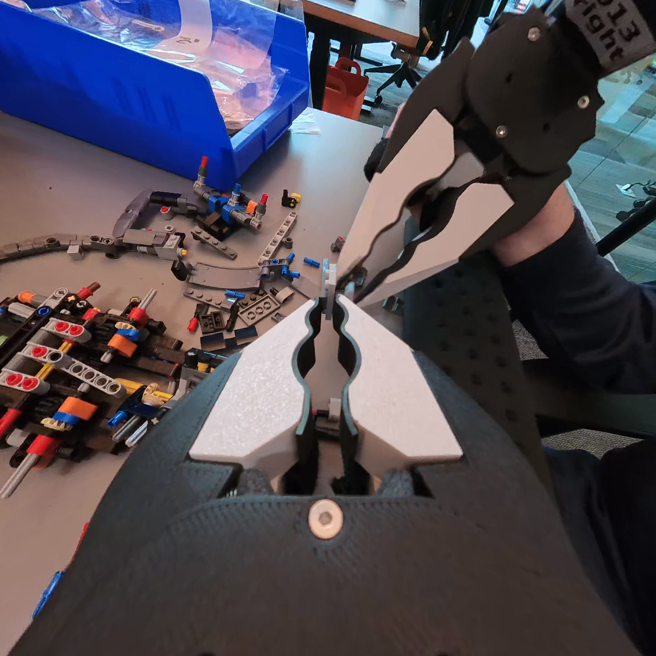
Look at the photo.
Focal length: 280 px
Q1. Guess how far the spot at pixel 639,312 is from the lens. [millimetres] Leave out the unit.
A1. 301

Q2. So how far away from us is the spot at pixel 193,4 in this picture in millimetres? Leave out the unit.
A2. 316

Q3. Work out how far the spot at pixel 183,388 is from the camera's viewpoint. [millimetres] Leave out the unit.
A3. 163

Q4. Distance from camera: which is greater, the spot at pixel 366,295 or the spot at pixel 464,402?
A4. spot at pixel 366,295

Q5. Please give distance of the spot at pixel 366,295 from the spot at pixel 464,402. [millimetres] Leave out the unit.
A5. 95

